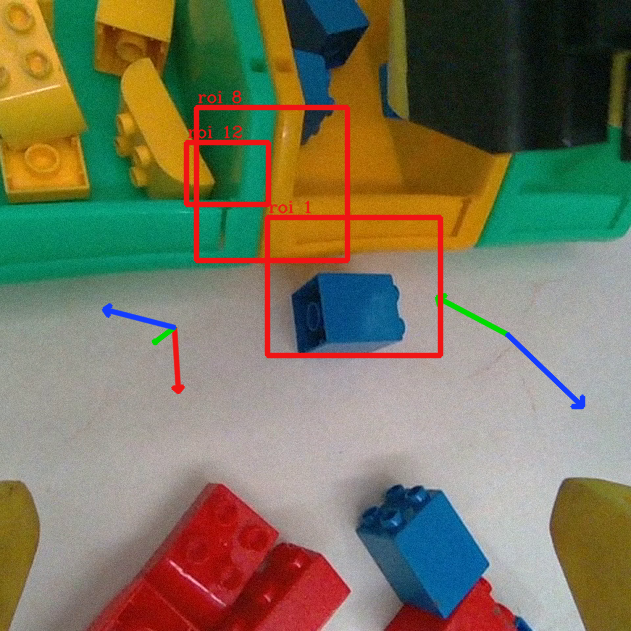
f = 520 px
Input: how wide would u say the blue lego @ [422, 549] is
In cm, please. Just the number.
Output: 4.2
